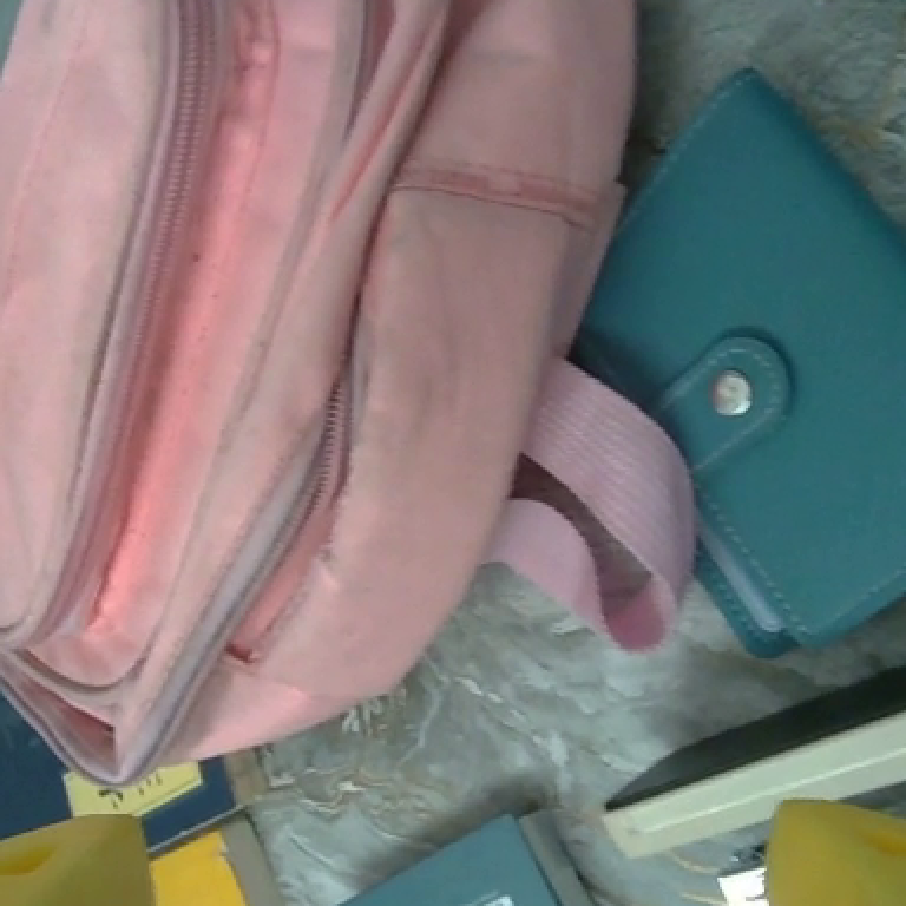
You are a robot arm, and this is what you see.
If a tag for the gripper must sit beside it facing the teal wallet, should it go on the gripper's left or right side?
Right.
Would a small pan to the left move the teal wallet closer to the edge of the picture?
Yes.
